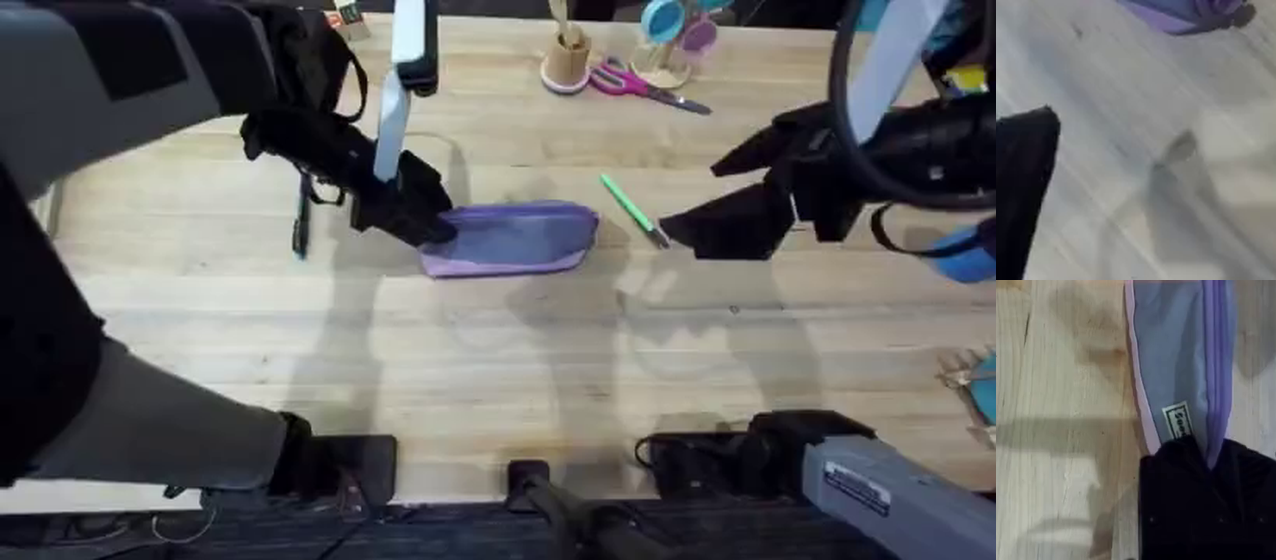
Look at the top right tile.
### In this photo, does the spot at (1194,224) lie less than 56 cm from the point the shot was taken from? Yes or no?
Yes.

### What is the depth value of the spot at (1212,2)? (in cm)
Depth: 32.7 cm.

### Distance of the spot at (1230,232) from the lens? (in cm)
It's roughly 38.9 cm from the lens.

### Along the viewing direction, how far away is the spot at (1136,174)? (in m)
Around 0.402 m.

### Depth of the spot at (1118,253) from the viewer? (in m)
0.407 m from the camera.

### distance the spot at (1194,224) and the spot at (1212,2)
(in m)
They're about 0.150 m apart.

